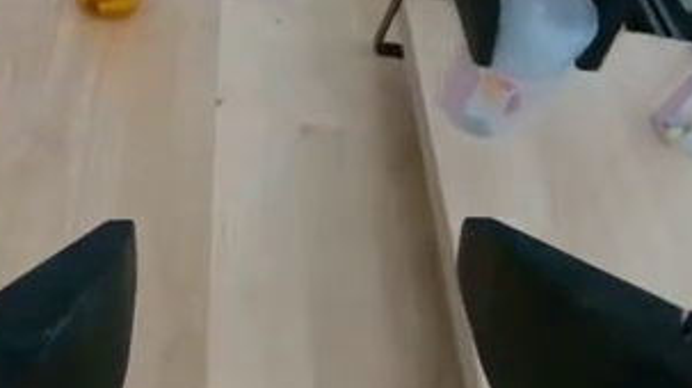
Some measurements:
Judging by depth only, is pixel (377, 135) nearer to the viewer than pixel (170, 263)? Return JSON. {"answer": false}
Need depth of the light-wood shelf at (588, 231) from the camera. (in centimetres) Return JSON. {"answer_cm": 37.0}
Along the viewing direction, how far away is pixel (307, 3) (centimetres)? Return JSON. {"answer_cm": 47.5}
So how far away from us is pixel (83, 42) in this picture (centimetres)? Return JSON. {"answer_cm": 39.7}
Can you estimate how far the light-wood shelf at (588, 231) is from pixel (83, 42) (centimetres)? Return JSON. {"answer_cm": 28.1}
